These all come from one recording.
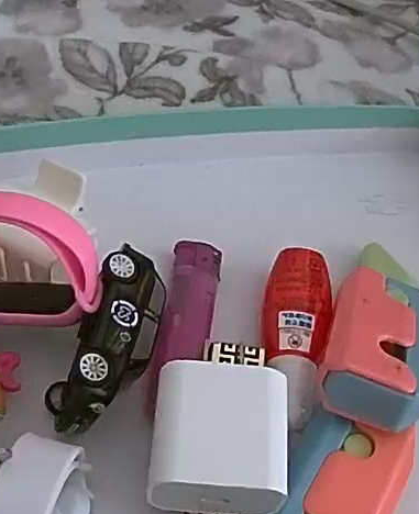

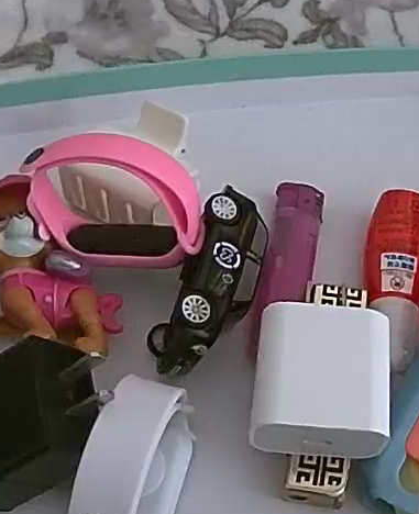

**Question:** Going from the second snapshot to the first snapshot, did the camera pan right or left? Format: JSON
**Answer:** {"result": "right"}

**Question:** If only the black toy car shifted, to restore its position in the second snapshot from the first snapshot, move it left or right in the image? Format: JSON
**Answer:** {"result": "right"}

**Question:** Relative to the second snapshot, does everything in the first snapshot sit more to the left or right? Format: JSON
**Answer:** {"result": "left"}

